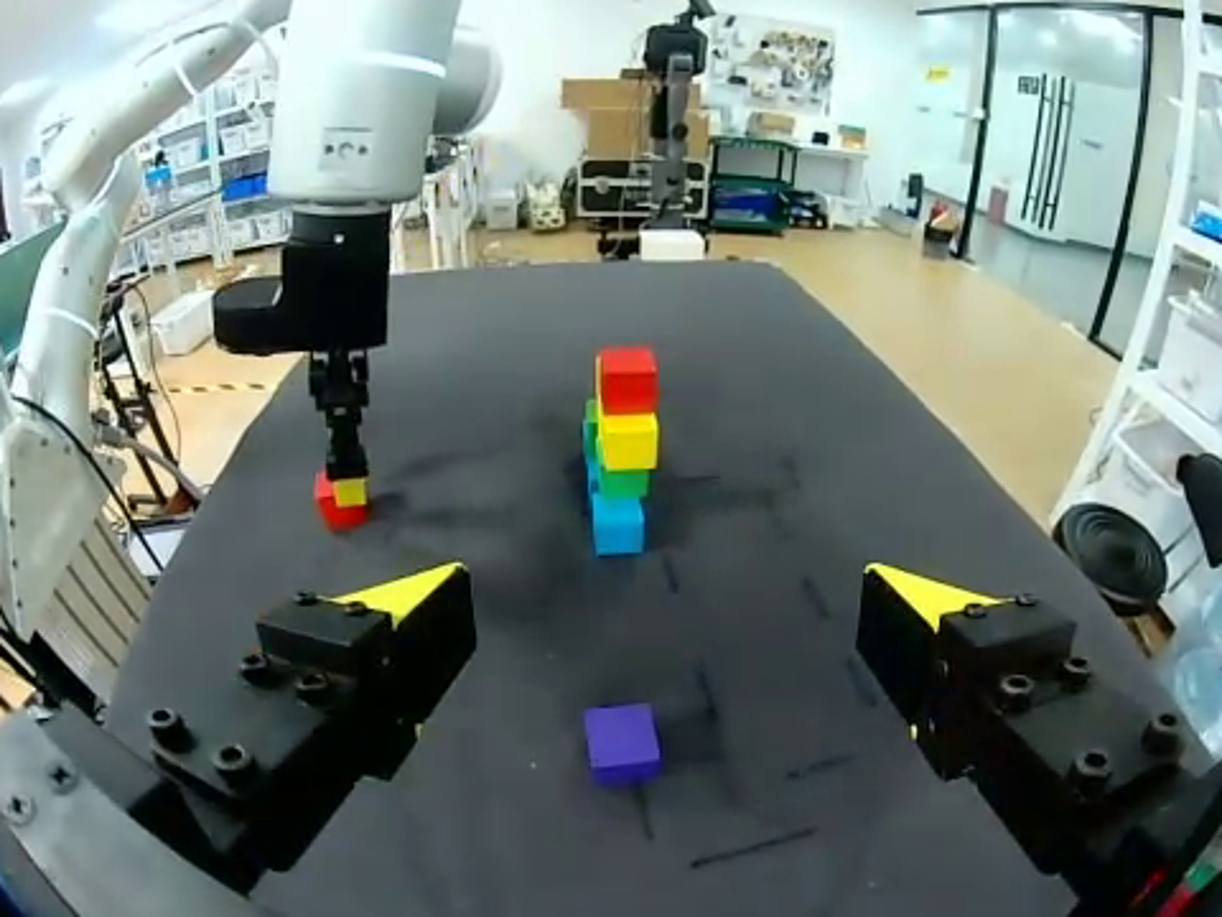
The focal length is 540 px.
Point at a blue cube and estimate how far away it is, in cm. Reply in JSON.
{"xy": [614, 515], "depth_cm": 32.3}
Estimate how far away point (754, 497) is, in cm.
38.9
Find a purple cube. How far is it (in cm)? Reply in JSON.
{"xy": [622, 734], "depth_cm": 19.8}
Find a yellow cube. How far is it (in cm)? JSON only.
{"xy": [627, 439], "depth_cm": 30.8}
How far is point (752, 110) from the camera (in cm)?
408.5
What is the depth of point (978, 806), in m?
0.179
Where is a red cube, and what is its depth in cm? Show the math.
Pixel: (627, 370)
Endpoints: (626, 347), (626, 413)
Apparent size = 413 − 347 = 66 px
Physical size ≈ 3.9 cm
Depth = focal length × physical size ÷ apparent size = 540 × 3.9 ÷ 66 = 31.9 cm
